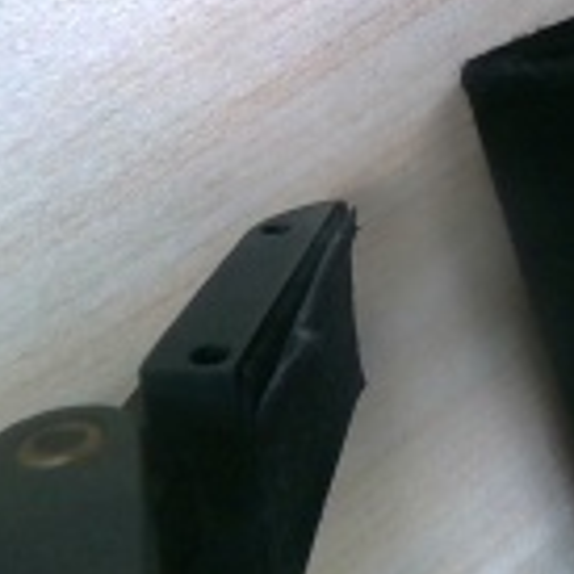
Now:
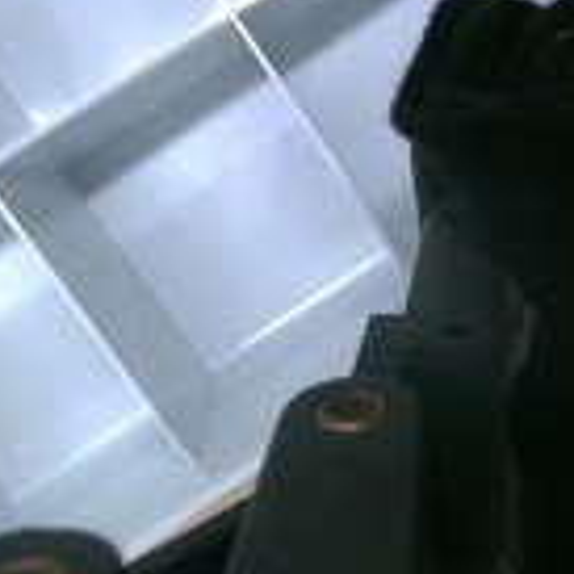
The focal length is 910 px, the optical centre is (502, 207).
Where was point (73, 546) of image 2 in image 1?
on the gripper
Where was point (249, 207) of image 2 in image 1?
out of view
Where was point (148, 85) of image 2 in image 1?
out of view
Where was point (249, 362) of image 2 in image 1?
out of view
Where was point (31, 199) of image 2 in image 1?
out of view
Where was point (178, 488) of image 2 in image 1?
out of view
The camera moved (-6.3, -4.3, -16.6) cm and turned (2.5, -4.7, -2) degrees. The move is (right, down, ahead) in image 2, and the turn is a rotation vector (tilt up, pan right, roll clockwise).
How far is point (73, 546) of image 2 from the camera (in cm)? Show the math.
Same point in image 1: it moves with the camera, so can't triangulate
Estimated depth ≈ 6.0 cm
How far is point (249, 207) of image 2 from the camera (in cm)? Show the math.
Same point in image 1: out of view, so can't triangulate
Estimated depth ≈ 24.8 cm
